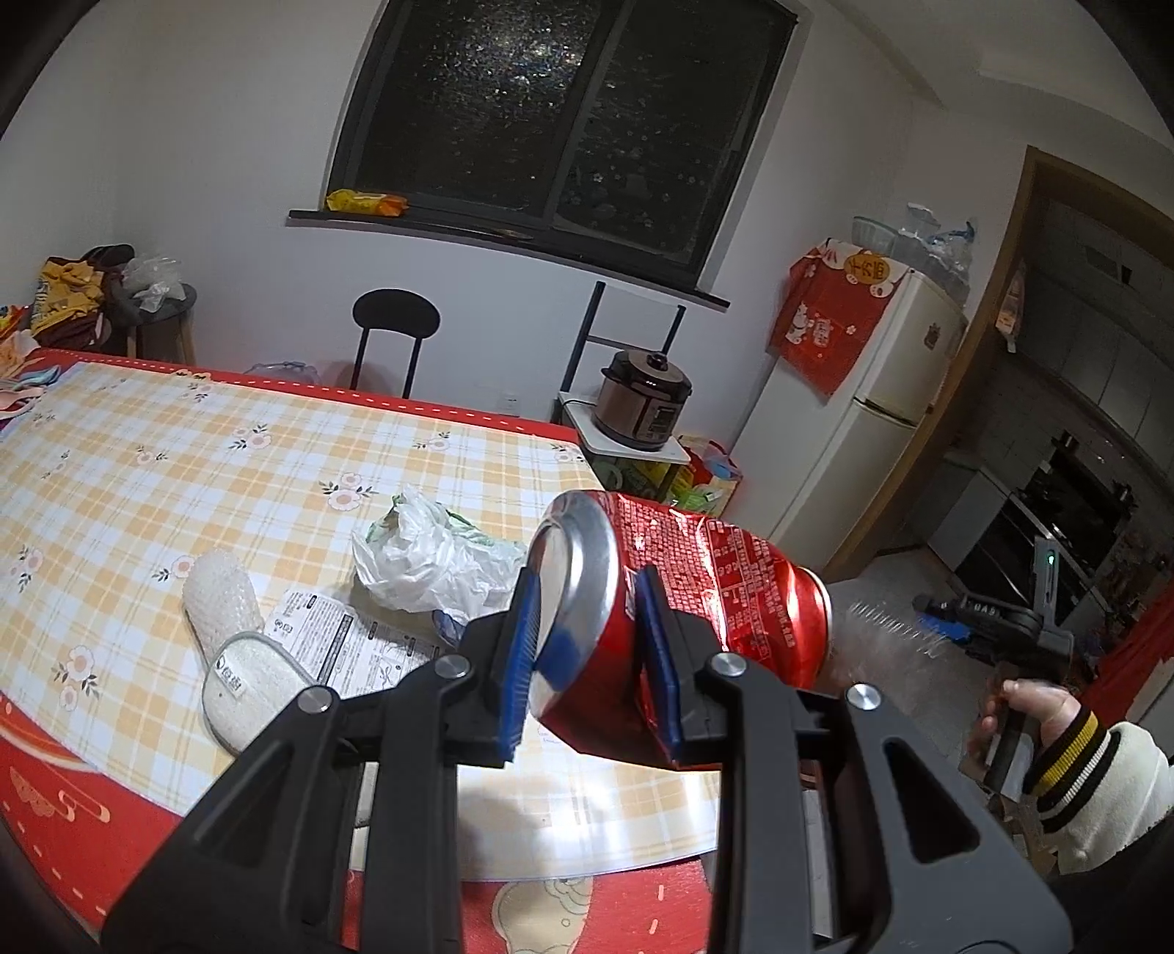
Question: Hey, how wide's the brown pressure cooker?
(A) 0.130 m
(B) 0.034 m
(C) 0.255 m
(D) 0.066 m
Answer: C

Question: Let me know the depth of the white plastic bag seen at (417, 561).
(A) 0.289 m
(B) 0.541 m
Answer: A

Question: When you look at this picture and think about how far things are from the camera, which would you say is nearer, the brown pressure cooker or the dented red soda can?
(A) the brown pressure cooker
(B) the dented red soda can
Answer: B

